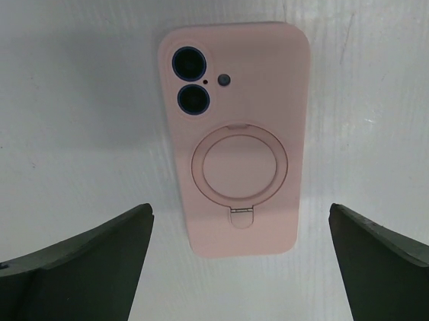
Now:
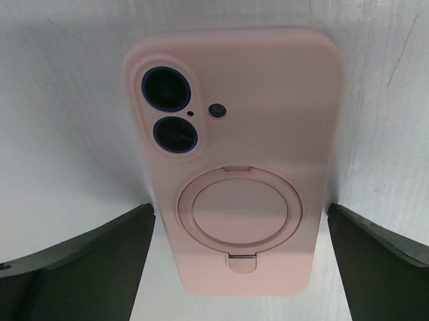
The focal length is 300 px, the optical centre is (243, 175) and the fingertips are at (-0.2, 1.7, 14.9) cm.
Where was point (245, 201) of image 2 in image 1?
[244, 158]
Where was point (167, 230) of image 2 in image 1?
[181, 188]
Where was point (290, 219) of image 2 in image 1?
[279, 171]
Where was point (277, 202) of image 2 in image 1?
[268, 156]
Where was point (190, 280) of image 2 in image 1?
[198, 240]
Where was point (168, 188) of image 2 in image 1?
[184, 146]
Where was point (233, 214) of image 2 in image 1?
[234, 170]
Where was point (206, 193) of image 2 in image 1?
[214, 149]
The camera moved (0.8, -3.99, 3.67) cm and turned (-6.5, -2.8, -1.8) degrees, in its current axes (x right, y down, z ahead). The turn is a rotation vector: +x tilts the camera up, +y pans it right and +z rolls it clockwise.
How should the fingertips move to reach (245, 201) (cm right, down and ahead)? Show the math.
Same point in image 1: (244, 158)
Lens distortion: small
Without the rotation = (244, 158) rotated by (6.5, 2.8, 1.8) degrees = (260, 124)
Parallax in y = 124 − 201 = -77 px
Pixels from centre = 124 − 175 = -51 px
Depth = (focal length × move down − pixels from centre × move ahead) / parallax = (300 × (-3.99) − (-51) × 3.67) / (-77) = (-1197 − (-187.17)) / (-77) = -1009.83 / (-77) = 13.1 cm
Right of the camera = (x − centre x) × depth / focal length = (245 − 243) × 13.1 / 300 = 0.1 cm
Down from the camera = (y − centre y) × depth / focal length = (201 − 175) × 13.1 / 300 = 1.1 cm
Offset = (right, down, depth) − fingertips = (0.1, 1.1, 13.1) − (-0.2, 1.7, 14.9) = (0.3, -0.6, -1.8) cm
Between the fingers? no
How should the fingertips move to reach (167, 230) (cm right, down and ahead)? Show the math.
Same point in image 1: (181, 188)
Lens distortion: small
Without the rotation = (181, 188) rotated by (6.5, 2.8, 1.8) degrees = (196, 152)
Parallax in y = 152 − 230 = -78 px
Pixels from centre = 152 − 175 = -23 px
Depth = (focal length × move down − pixels from centre × move ahead) / parallax = (300 × (-3.99) − (-23) × 3.67) / (-78) = (-1197 − (-84.41)) / (-78) = -1112.59 / (-78) = 14.3 cm
Right of the camera = (x − centre x) × depth / focal length = (167 − 243) × 14.3 / 300 = -3.6 cm
Down from the camera = (y − centre y) × depth / focal length = (230 − 175) × 14.3 / 300 = 2.6 cm
Offset = (right, down, depth) − fingertips = (-3.6, 2.6, 14.3) − (-0.2, 1.7, 14.9) = (-3.4, 0.9, -0.6) cm
Between the fingers? maybe
